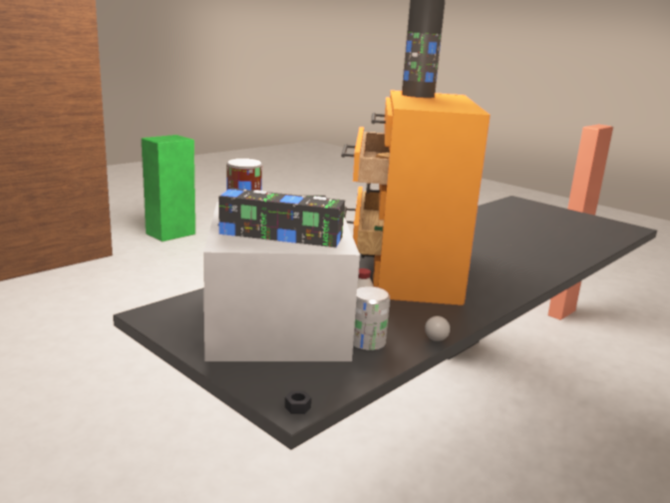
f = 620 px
As the crow flies, the box at (x=281, y=217) to the ball at (x=437, y=328) is 0.40 m.
Comparing how far the spot at pixel (x=425, y=291) and the ball at (x=437, y=328) are from the camera, the nearer is the ball at (x=437, y=328).
Measured from the camera, the can at (x=371, y=318) is 1.21 m away.
From the lens, the nut at (x=297, y=402) is about 1.02 m away.
